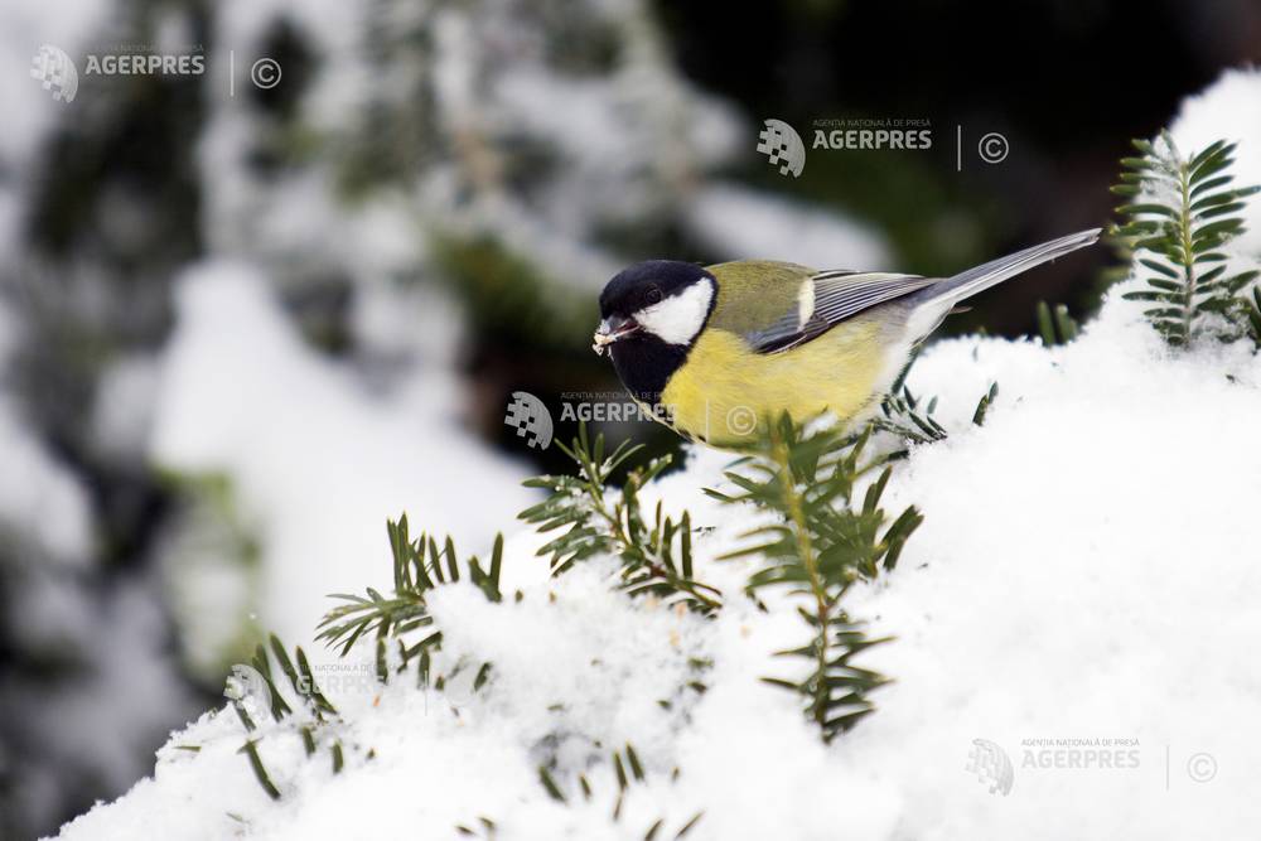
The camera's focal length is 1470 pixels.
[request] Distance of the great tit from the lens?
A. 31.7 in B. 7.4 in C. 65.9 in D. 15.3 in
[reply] D.
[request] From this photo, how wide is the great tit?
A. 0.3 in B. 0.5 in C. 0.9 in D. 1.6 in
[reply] D.
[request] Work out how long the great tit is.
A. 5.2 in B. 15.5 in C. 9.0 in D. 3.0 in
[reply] A.
